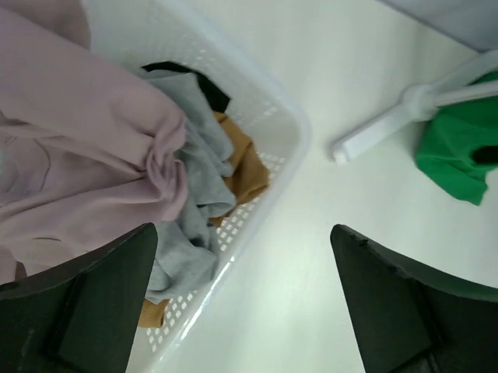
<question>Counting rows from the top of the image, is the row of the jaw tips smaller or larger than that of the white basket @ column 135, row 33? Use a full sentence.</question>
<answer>The row number is larger for the jaw tips.</answer>
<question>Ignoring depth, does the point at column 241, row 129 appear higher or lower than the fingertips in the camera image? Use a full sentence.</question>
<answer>In the camera image, the point at column 241, row 129 appears higher than the fingertips.</answer>
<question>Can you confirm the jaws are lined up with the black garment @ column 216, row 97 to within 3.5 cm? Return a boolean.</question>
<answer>False</answer>
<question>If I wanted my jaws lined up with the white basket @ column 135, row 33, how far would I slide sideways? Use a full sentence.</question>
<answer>I need to move sideways to line up with the white basket @ column 135, row 33, and the move is 11.8 cm to the left.</answer>
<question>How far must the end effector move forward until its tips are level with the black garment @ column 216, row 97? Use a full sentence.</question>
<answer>In the gripper's forward direction, the gap from the tips to the black garment @ column 216, row 97 measures 21.6 cm.</answer>
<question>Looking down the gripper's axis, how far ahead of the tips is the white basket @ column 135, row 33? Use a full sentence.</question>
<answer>Measured along the approach axis, the fingertips are short of the white basket @ column 135, row 33 by 24.3 cm.</answer>
